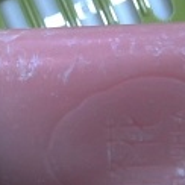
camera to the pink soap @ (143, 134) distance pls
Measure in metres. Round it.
The pink soap @ (143, 134) has a depth from the camera of 0.07 metres.

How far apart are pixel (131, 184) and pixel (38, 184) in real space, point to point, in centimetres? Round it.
distance from pixel (131, 184) to pixel (38, 184) is roughly 2 centimetres

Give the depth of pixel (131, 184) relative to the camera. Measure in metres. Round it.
Pixel (131, 184) lies at roughly 0.08 metres from the camera.

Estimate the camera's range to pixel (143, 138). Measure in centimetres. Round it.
Pixel (143, 138) has a depth from the camera of 7 centimetres.

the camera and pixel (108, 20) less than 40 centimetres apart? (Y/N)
Y

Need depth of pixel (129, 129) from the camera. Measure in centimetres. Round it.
From the lens, pixel (129, 129) is about 7 centimetres away.

